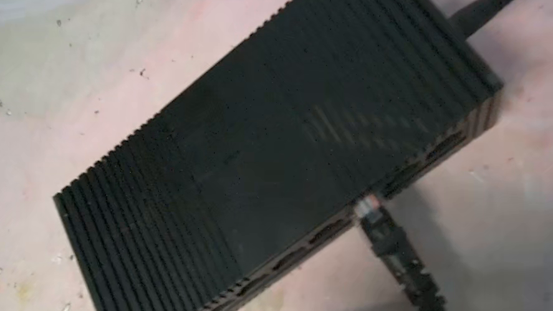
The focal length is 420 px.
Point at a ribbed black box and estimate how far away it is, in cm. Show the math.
Position in the image: (353, 91)
Opposite edges: (96, 308), (443, 16)
Size in pixels = sqrt((443 - 96)**2 + (308 - 16)**2) = 454 px
True size ~ 14.1 cm
Distance from the camera = focal length * true size / size in pixels = 420 * 14.1 / 454 = 13.0 cm
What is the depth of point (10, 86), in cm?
21.3
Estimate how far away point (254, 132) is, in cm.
13.8
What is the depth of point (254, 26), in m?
0.175
